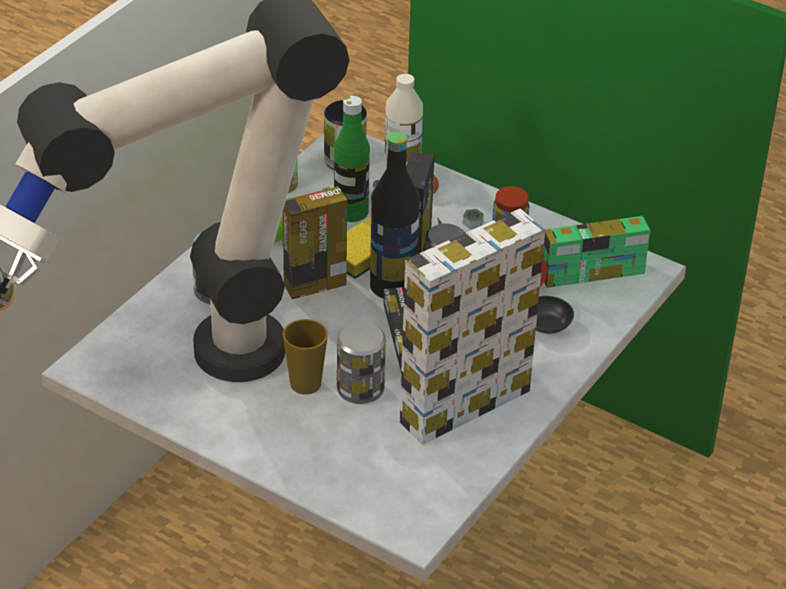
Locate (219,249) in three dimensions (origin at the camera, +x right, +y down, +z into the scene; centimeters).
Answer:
(-26.0, -6.7, 297.6)

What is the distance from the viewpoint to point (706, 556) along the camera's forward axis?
146.46 inches

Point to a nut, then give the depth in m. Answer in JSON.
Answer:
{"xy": [473, 218], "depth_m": 3.374}

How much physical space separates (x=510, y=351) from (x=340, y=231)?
1.225ft

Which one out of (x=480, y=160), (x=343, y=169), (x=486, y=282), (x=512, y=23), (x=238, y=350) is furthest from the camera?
(x=480, y=160)

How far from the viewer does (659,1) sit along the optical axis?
3370mm

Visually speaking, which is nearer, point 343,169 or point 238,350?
point 238,350

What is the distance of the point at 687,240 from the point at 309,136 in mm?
1313

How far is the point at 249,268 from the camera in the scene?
294.9 centimetres

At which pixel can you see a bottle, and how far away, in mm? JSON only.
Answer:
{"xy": [352, 161], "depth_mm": 3302}

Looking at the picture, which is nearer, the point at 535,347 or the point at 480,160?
the point at 535,347

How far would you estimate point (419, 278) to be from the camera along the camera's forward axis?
2.797 m

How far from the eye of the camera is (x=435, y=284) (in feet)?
9.143

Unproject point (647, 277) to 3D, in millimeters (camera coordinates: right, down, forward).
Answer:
(422, -29, 3296)

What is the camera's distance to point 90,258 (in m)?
3.395

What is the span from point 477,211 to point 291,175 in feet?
1.850

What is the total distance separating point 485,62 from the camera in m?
3.670

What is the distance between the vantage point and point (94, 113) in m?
2.806

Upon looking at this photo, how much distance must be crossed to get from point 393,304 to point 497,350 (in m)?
0.268
